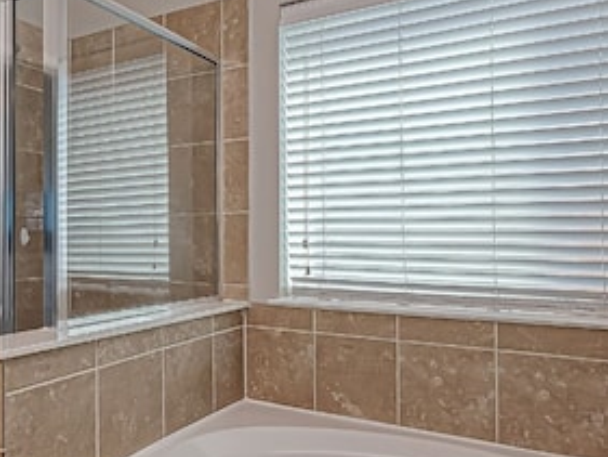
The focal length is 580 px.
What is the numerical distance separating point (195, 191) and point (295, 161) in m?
0.39

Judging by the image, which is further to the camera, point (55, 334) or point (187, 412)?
point (187, 412)

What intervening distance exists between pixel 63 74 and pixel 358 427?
1.42 meters

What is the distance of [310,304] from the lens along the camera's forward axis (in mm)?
2062

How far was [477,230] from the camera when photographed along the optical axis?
6.15 feet

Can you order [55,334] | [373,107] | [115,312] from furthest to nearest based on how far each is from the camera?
1. [373,107]
2. [115,312]
3. [55,334]

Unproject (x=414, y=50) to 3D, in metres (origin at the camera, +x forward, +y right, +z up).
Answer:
(1.95, 0.34, 0.58)

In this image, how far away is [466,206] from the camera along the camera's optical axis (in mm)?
1884

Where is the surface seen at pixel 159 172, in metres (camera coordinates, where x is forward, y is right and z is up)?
(2.04, -0.54, 0.21)

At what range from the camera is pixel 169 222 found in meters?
2.06

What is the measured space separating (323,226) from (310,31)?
27.6 inches

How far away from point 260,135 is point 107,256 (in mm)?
746

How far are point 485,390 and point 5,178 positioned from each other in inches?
60.9

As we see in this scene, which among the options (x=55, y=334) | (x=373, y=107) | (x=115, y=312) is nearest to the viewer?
(x=55, y=334)

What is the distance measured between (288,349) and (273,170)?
2.13 feet

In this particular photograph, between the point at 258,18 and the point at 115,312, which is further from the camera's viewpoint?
the point at 258,18

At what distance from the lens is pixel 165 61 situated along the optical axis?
206 centimetres

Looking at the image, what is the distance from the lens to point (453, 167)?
1897 millimetres

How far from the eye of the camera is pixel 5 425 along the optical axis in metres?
1.20

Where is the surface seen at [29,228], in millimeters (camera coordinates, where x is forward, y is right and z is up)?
(1555, -796, 1)

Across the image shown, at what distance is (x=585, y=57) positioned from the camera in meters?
1.75

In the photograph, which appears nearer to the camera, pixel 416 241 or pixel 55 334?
pixel 55 334

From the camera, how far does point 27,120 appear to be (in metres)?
1.53
